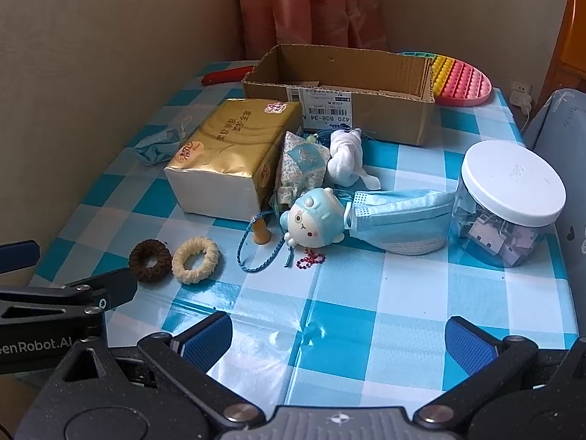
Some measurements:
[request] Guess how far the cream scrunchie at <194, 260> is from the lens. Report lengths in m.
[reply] 0.282m
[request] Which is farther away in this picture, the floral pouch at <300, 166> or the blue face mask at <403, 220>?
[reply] The floral pouch
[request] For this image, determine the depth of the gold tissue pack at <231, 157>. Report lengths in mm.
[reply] 276mm
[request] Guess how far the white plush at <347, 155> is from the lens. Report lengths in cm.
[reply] 30.7cm
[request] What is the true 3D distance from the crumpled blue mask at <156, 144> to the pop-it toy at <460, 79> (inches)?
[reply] 19.2in
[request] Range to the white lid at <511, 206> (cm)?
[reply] 23.0cm
